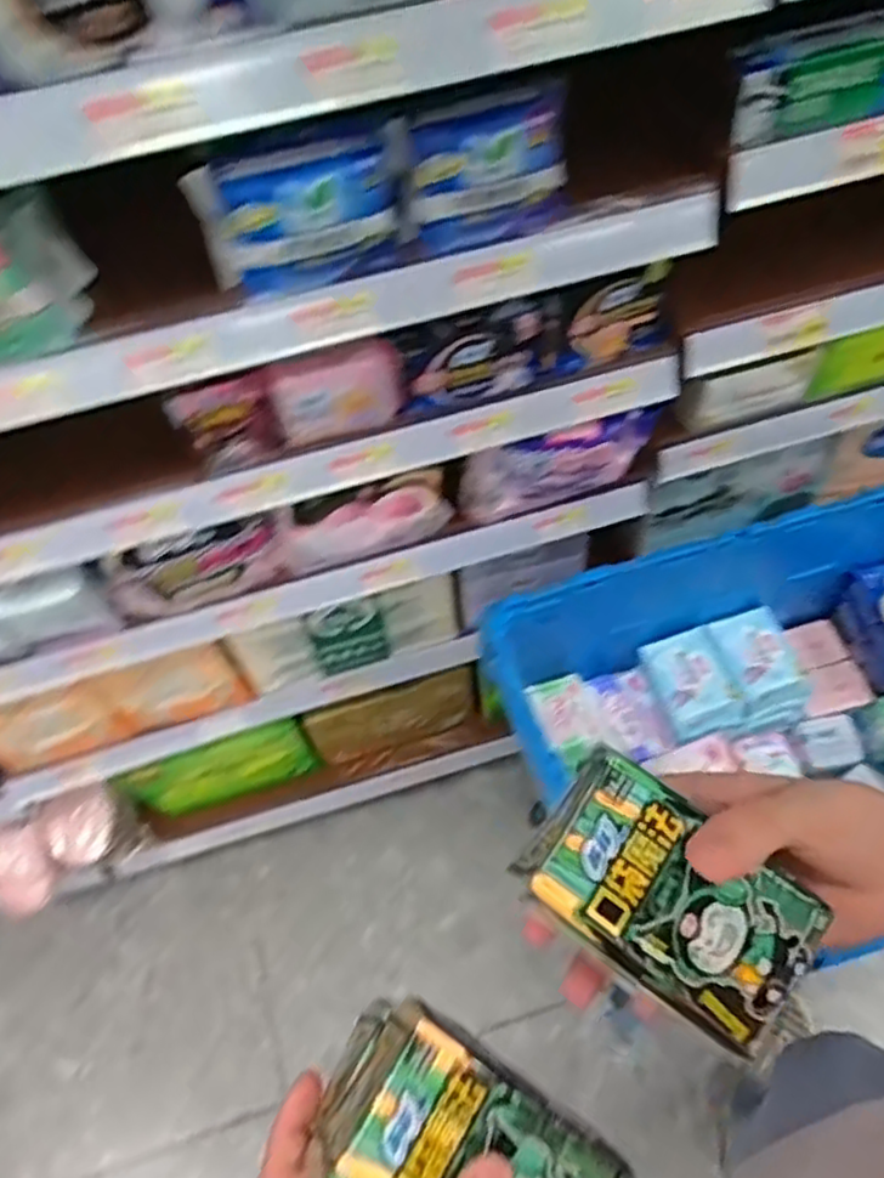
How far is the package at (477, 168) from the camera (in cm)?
60.0
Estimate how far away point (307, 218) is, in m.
0.570
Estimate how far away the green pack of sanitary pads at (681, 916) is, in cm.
32.8
